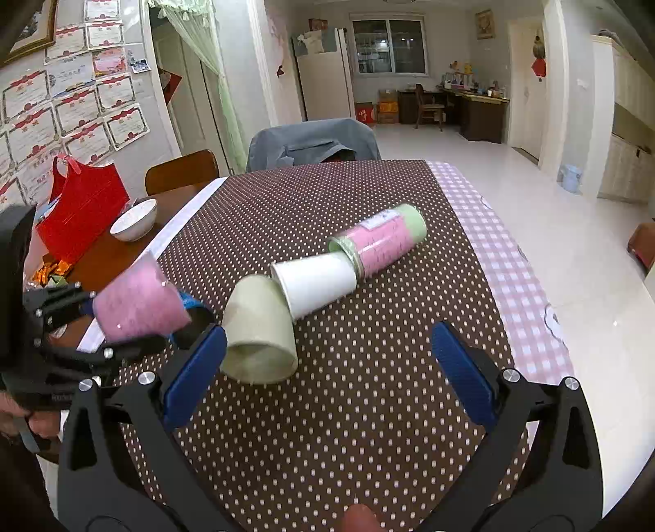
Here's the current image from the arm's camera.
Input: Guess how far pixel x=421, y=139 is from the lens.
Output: I'd say 3.08 m.
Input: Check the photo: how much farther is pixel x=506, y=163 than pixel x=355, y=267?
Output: by 2.00 m
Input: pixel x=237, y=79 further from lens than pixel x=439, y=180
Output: Yes
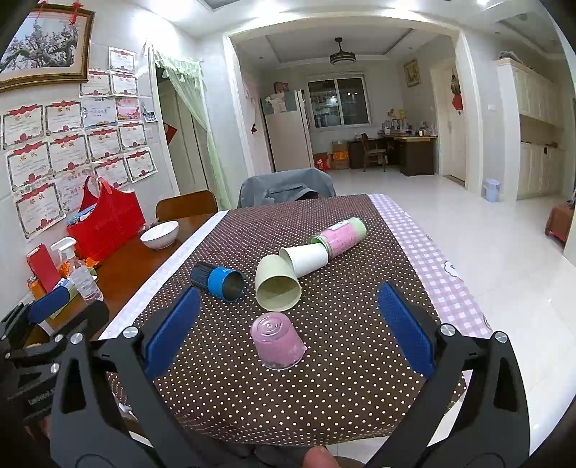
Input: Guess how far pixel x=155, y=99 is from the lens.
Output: I'd say 1.35 m.
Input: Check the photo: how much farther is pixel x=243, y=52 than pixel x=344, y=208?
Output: by 1.94 m
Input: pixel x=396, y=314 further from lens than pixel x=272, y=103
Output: No
